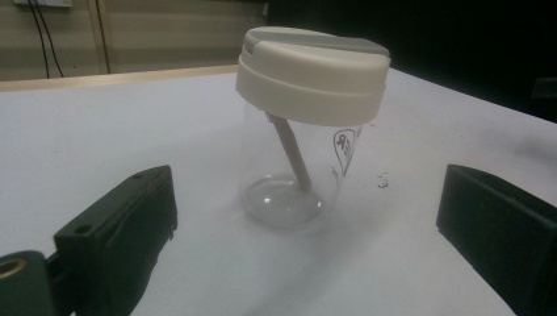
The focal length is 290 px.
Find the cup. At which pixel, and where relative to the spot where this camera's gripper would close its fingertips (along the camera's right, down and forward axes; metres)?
(298, 178), offset (0.002, 0.004, 0.048)

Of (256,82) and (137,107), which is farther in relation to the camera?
(137,107)

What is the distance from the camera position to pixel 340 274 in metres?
0.17

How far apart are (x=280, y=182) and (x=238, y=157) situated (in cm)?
10.2

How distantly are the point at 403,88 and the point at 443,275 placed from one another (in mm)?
419

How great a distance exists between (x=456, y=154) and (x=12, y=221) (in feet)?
1.32

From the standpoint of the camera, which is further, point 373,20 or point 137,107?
point 373,20

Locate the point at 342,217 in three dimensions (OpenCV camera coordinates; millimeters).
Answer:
(47, 44, 213)

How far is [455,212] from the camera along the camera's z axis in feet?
0.26

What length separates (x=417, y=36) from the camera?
2.709 ft

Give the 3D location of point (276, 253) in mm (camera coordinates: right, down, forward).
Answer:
(-1, 59, 177)

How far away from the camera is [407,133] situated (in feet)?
1.18

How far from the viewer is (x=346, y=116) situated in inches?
5.27

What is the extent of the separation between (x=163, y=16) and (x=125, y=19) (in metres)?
0.18

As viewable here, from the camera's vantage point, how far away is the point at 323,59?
12.2 centimetres

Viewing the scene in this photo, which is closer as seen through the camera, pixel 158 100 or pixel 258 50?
pixel 258 50

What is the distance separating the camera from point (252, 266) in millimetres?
167

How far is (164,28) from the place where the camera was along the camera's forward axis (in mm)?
1413
